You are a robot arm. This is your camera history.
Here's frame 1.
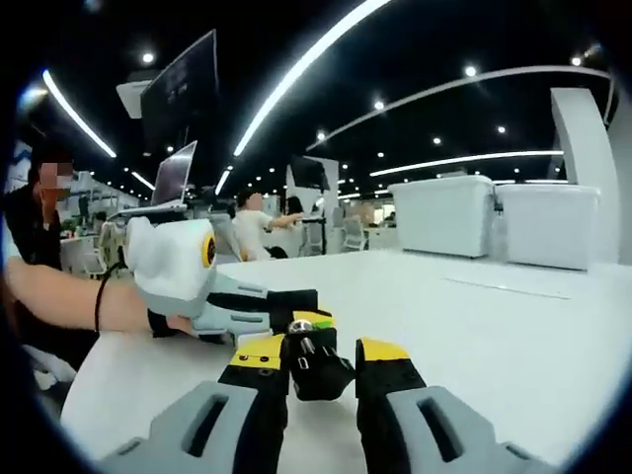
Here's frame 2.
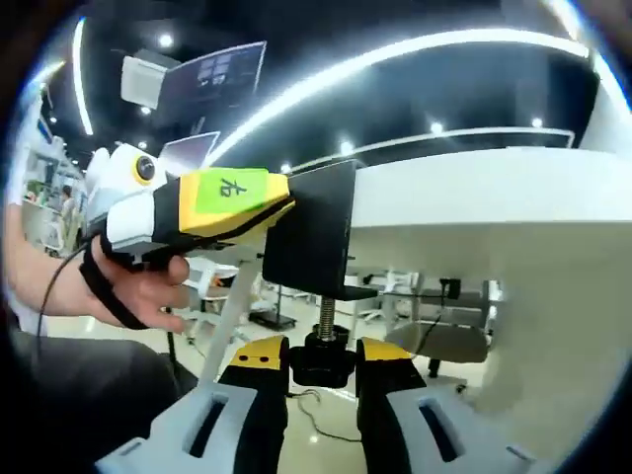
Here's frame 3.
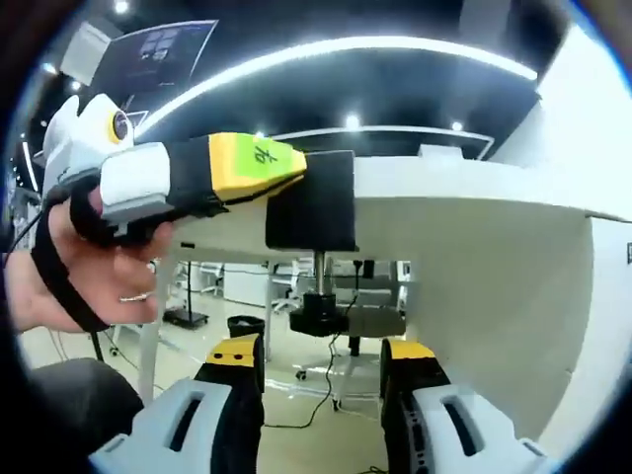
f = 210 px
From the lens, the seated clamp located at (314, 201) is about 0.11 m away.
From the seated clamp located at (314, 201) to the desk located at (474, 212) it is 0.11 m.
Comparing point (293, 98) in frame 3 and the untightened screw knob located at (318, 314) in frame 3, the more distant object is point (293, 98) in frame 3.
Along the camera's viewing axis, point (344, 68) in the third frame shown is 1.92 m out.
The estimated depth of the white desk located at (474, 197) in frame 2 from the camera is 0.05 m.
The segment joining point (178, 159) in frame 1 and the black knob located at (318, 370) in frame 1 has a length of 0.88 m.
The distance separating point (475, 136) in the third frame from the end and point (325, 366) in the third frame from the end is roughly 5.04 m.
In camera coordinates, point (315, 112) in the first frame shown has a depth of 3.15 m.
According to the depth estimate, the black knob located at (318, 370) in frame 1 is 0.09 m from the camera.
